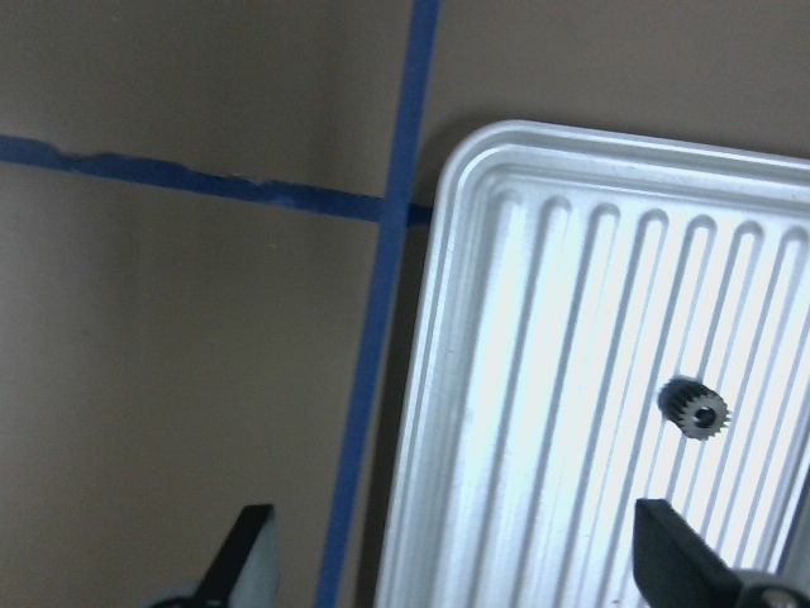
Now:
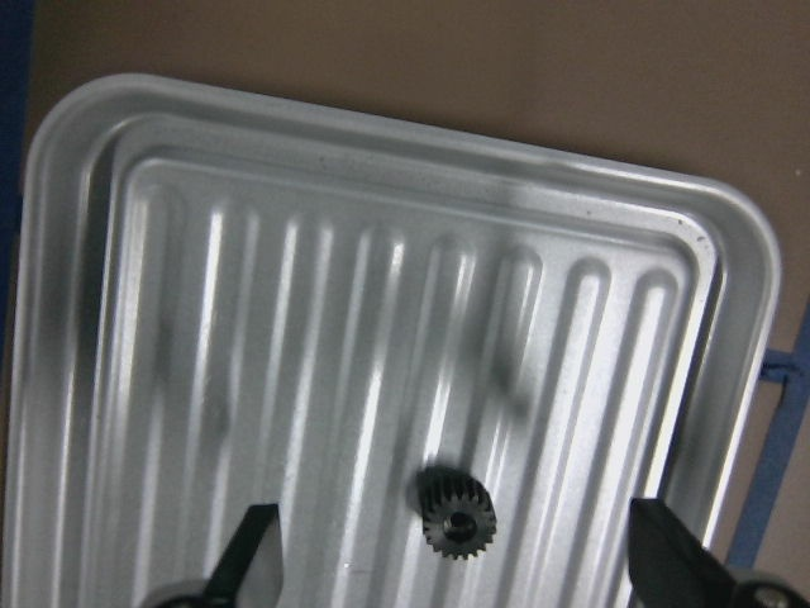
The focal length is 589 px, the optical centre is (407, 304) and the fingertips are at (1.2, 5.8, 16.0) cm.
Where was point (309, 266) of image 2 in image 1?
[602, 243]
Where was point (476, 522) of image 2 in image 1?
[716, 413]
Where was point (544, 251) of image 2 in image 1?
[764, 224]
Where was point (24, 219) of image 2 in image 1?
[439, 222]
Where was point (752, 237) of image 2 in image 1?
out of view
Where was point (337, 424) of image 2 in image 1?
[612, 354]
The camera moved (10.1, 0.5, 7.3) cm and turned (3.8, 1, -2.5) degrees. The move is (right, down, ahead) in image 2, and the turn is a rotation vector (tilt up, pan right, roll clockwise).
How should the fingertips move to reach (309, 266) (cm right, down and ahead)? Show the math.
Match in image 1: (602, 243)
Lens distortion: small
With the camera's turn undone = (602, 243) rotated by (-3.8, -1, 2.5) degrees = (591, 291)
Shift in x = 591 - 309 = 282 px
Pixels from centre = 591 - 407 = 184 px
Depth = (focal length × move right - pixels from centre × move ahead) / shift = (589 × 10.1 - 184 × 7.3) / 282 = (5948.9 - 1343.2) / 282 = 4605.7 / 282 = 16.3 cm
Right of the camera = (x - centre x) × depth / focal length = (309 - 407) × 16.3 / 589 = -2.7 cm
Down from the camera = (y - centre y) × depth / focal length = (266 - 304) × 16.3 / 589 = -1.1 cm
From the fingertips = (right, down, depth) - fingertips = (-2.7, -1.1, 16.3) - (1.2, 5.8, 16.0) = (-3.9, -6.9, 0.3) cm
Between the fingers? no
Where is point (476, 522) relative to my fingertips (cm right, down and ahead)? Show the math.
Match in image 1: (716, 413)
Lens distortion: small
With the camera's turn undone = (716, 413) rotated by (-3.8, -1, 2.5) degrees = (702, 466)
Shift in x = 702 - 476 = 226 px
Pixels from centre = 702 - 407 = 295 px
Depth = (focal length × move right - pixels from centre × move ahead) / shift = (589 × 10.1 - 295 × 7.3) / 226 = (5948.9 - 2153.5) / 226 = 3795.4 / 226 = 16.8 cm
Right of the camera = (x - centre x) × depth / focal length = (476 - 407) × 16.8 / 589 = 2.0 cm
Down from the camera = (y - centre y) × depth / focal length = (522 - 304) × 16.8 / 589 = 6.2 cm
From the fingertips = (right, down, depth) - fingertips = (2.0, 6.2, 16.8) - (1.2, 5.8, 16.0) = (0.8, 0.4, 0.8) cm
Between the fingers? maybe
